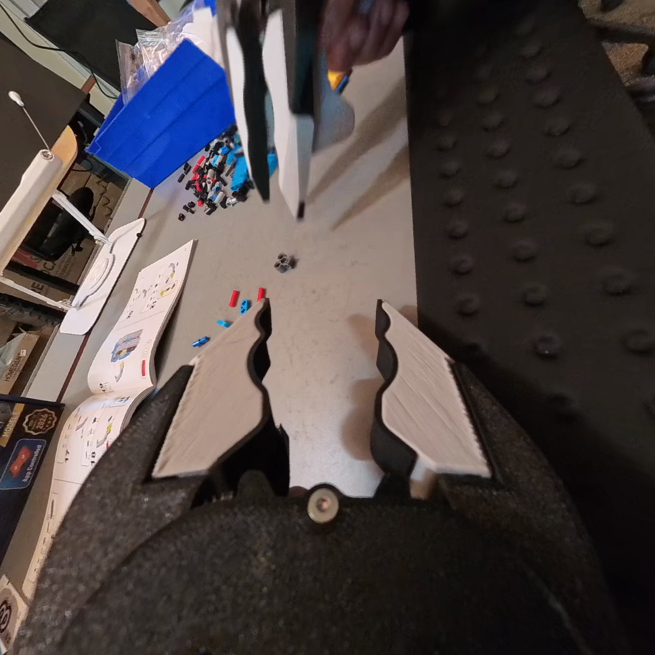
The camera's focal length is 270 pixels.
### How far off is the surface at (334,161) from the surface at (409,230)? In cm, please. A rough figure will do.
13

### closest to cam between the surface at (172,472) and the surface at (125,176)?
surface at (172,472)

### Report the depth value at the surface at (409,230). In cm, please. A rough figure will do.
18

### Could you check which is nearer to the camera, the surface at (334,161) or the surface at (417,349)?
surface at (417,349)

